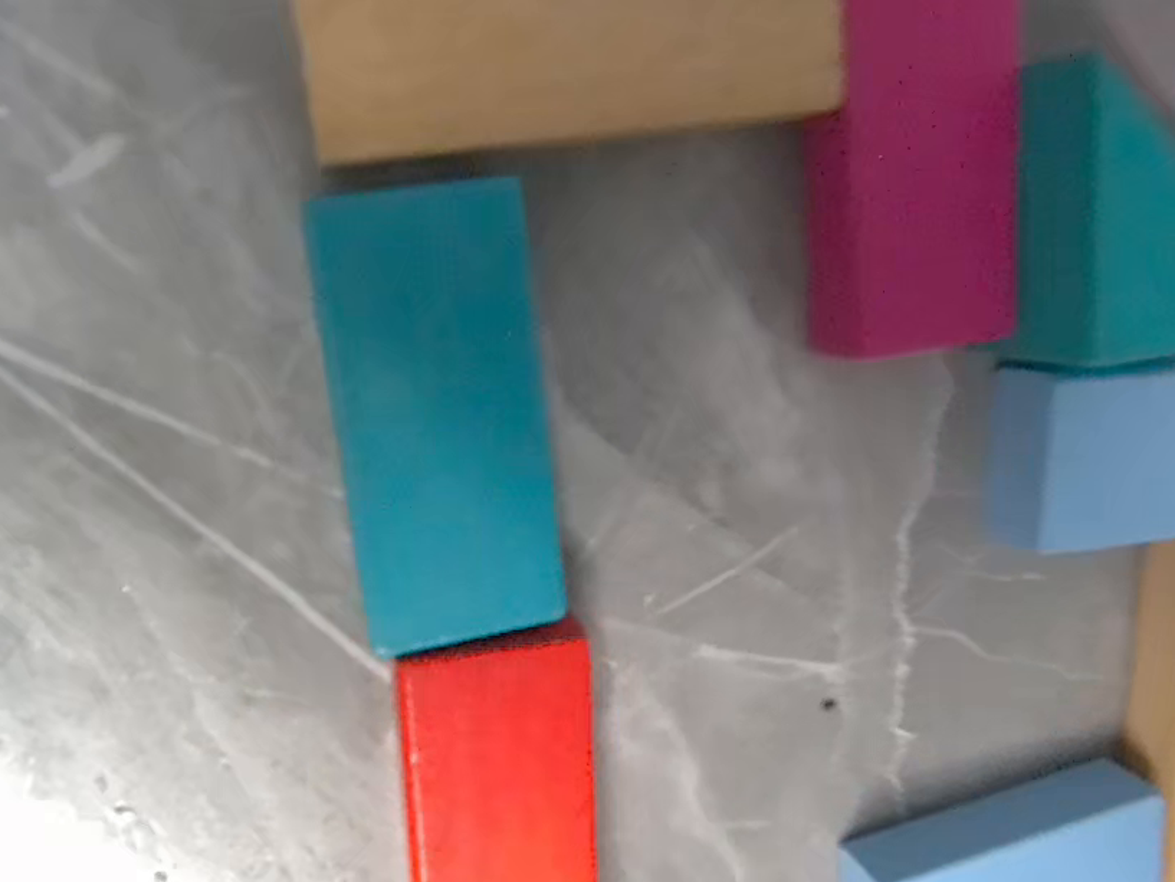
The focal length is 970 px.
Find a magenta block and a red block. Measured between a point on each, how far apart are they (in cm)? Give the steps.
Magenta block: pixel (918, 148), depth ≈ 14.3 cm
Red block: pixel (496, 707), depth ≈ 14.5 cm
Difference in the image plane ≈ 10.0 cm
Depth difference = 14.5 - 14.3 = 0.2 cm
Straight-line distance = √(difference in the image plane² + depth difference²) = √(10.0² + 0.2²) = 10.0 cm
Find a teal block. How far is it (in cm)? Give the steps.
Position in the image: (419, 256)
Edge pixels: (337, 429), (544, 405)
Span in pixels = √((544 - 337)² + (429 - 405)²) = 208 px
Physical span ≈ 2.9 cm
Distance = focal length × physical span / span in pixels = 970 × 2.9 / 208 = 13.5 cm
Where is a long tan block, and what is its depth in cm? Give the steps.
Position in the image: (476, 41)
Edge pixels: (302, 55), (840, 4)
Span in pixels = √((840 - 302)² + (55 - 4)²) = 540 px
Physical span ≈ 7.4 cm
Distance = focal length × physical span / span in pixels = 970 × 7.4 / 540 = 13.3 cm
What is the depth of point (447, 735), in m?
0.144
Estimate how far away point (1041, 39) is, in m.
0.160
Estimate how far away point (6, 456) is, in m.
0.135
